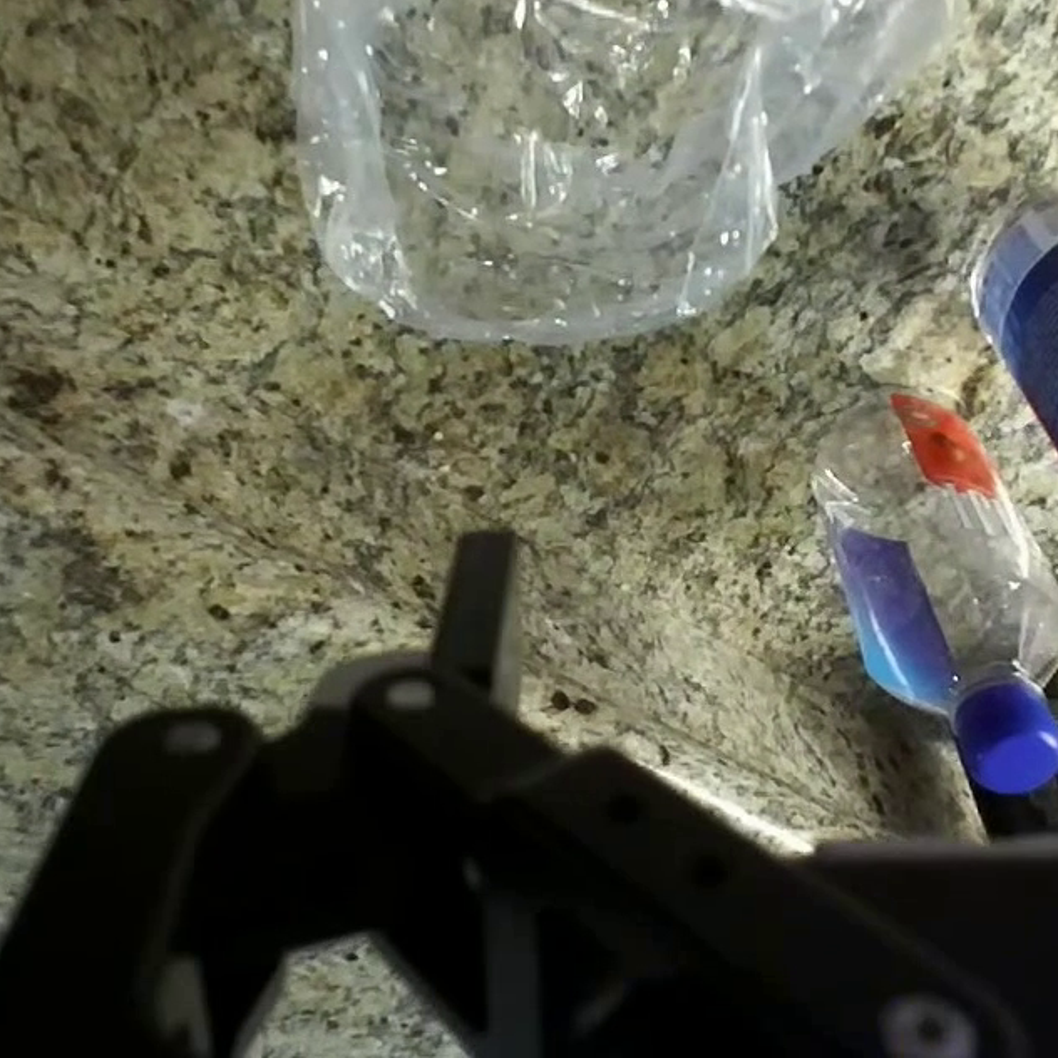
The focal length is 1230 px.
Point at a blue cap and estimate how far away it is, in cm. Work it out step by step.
Pixel: (1005, 729)
Edges: (984, 685), (1031, 790)
Apparent span = √((1031 - 984)² + (790 - 685)²) = 115 px
True span ≈ 3.6 cm
Distance = focal length × true span / apparent span = 1230 × 3.6 / 115 = 38.5 cm
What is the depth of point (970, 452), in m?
0.47
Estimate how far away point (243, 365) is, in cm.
49.3
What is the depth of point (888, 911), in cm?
9.0
